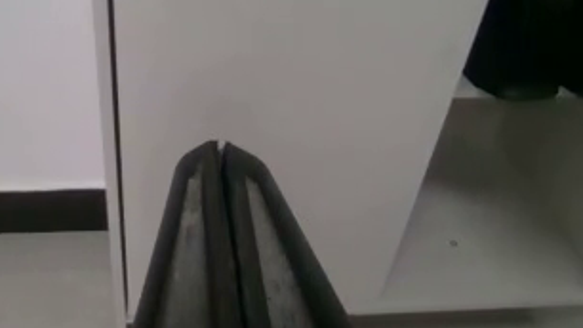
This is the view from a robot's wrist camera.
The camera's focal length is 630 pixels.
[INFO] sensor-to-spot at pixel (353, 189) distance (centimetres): 48.2
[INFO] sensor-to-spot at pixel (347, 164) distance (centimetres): 46.3
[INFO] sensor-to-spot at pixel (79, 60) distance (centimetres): 62.7
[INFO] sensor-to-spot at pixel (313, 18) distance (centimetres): 37.9
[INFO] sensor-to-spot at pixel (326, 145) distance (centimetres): 44.7
